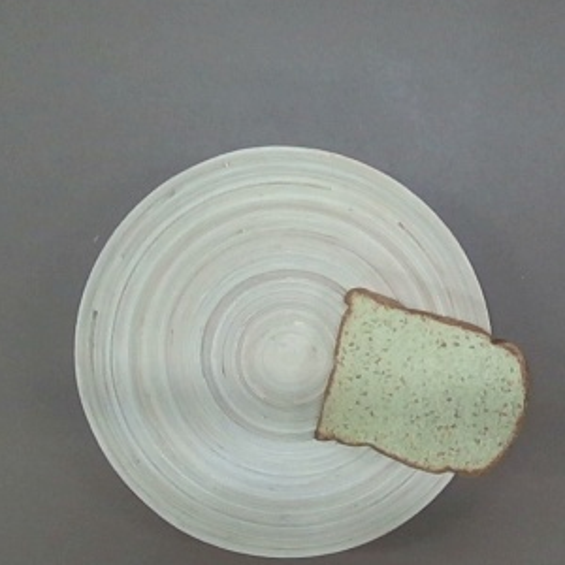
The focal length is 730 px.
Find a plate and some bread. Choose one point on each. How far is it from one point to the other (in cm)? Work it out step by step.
Plate: pixel (213, 302), depth: about 54.0 cm
Bread: pixel (426, 390), depth: about 51.9 cm
Offset in the image plane: about 16.9 cm
Depth offset = 54.0 - 51.9 = 2.1 cm
Straight-line distance = sqrt(offset in the image plane^2 + depth offset^2) = sqrt(16.9^2 + 2.1^2) = 17.0 cm
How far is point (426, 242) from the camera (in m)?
0.512
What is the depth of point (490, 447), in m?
0.513
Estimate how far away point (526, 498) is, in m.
0.587
